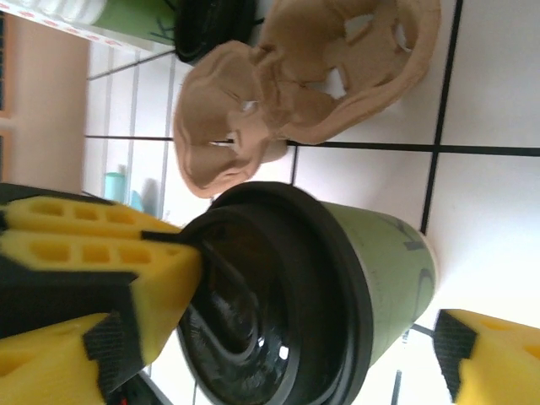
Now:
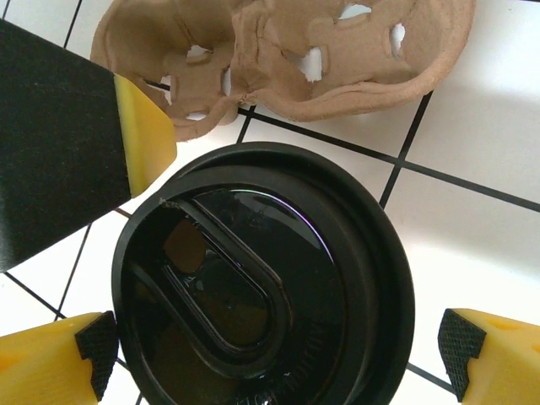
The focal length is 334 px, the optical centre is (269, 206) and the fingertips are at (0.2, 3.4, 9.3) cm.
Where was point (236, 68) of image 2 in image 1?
[263, 114]
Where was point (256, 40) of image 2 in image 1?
[275, 85]
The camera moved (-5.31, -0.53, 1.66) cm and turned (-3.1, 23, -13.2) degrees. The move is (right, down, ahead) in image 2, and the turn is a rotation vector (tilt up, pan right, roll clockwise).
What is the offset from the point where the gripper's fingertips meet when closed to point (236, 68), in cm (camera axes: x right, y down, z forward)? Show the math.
In image 1: (263, 114)
Lens distortion: small
Corrected for the turn = (263, 114) rotated by (3.1, -23, 13.2) degrees = (147, 71)
Disparity in x = 147 - 236 = -89 px
Pixels from centre = 147 - 269 = -122 px
Depth = (focal length * move right - pixels from centre * move ahead) / disparity = (334 * (-5.31) - (-122) * 1.66) / (-89) = (-1773.54 - (-202.52)) / (-89) = -1571.02 / (-89) = 17.7 cm
Right of the camera = (x - centre x) * depth / focal length = (236 - 269) * 17.7 / 334 = -1.7 cm
Down from the camera = (y - centre y) * depth / focal length = (68 - 206) * 17.7 / 334 = -7.3 cm
From the fingertips = (right, down, depth) - fingertips = (-1.7, -7.3, 17.7) - (0.2, 3.4, 9.3) = (-1.9, -10.7, 8.4) cm
Between the fingers? no
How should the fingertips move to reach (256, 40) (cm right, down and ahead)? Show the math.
In image 1: (275, 85)
Lens distortion: small
Corrected for the turn = (275, 85) rotated by (3.1, -23, 13.2) degrees = (168, 45)
Disparity in x = 168 - 256 = -88 px
Pixels from centre = 168 - 269 = -101 px
Depth = (focal length * move right - pixels from centre * move ahead) / disparity = (334 * (-5.31) - (-101) * 1.66) / (-88) = (-1773.54 - (-167.66)) / (-88) = -1605.88 / (-88) = 18.2 cm
Right of the camera = (x - centre x) * depth / focal length = (256 - 269) * 18.2 / 334 = -0.7 cm
Down from the camera = (y - centre y) * depth / focal length = (40 - 206) * 18.2 / 334 = -9.0 cm
From the fingertips = (right, down, depth) - fingertips = (-0.7, -9.0, 18.2) - (0.2, 3.4, 9.3) = (-0.9, -12.4, 8.9) cm
Between the fingers? no
